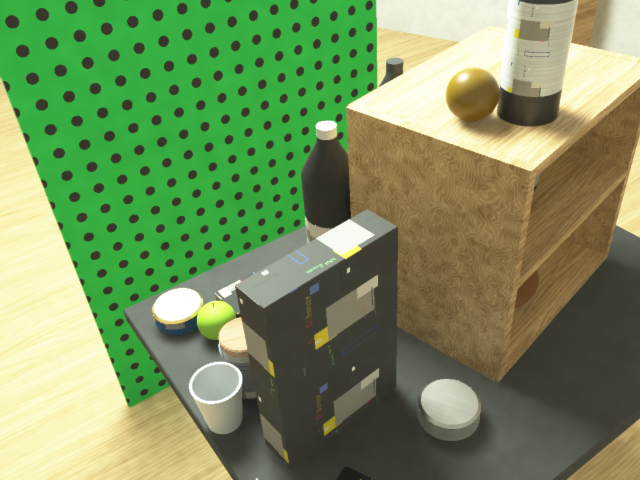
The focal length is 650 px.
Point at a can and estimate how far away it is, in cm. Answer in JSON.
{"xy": [177, 311], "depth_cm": 106.0}
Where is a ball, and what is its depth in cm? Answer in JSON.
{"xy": [472, 94], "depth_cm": 78.1}
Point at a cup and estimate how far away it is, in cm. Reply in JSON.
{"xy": [215, 389], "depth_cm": 92.3}
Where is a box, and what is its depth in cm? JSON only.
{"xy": [323, 333], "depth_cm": 76.8}
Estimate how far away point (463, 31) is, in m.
3.563
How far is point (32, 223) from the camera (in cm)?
245.7
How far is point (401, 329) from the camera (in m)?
1.044
